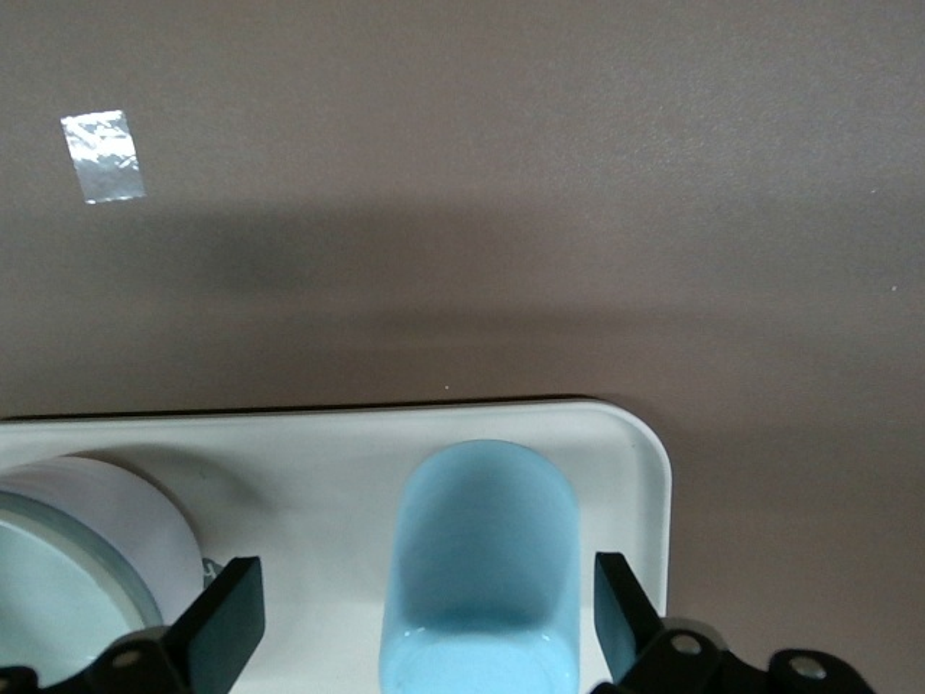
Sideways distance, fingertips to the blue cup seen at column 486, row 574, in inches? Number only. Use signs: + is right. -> 0.6
